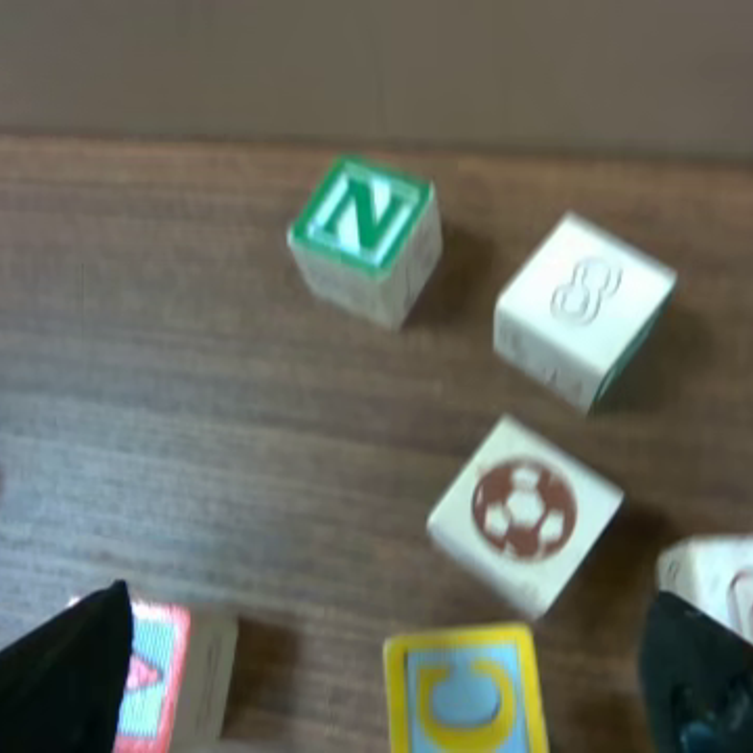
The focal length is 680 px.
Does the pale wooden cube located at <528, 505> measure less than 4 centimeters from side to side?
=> yes
